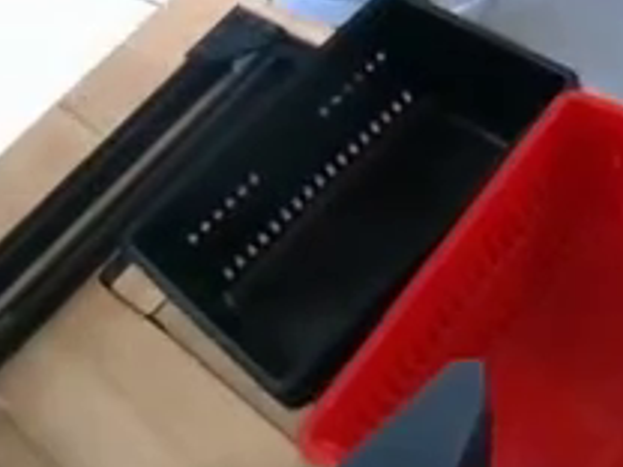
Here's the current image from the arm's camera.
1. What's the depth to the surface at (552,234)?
Depth: 354 mm.
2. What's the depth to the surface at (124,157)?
Depth: 772 mm.
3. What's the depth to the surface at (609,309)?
Depth: 348 mm.
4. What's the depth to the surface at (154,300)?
Depth: 684 mm.
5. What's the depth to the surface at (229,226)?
Depth: 447 mm.
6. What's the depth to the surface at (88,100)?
Depth: 846 mm.
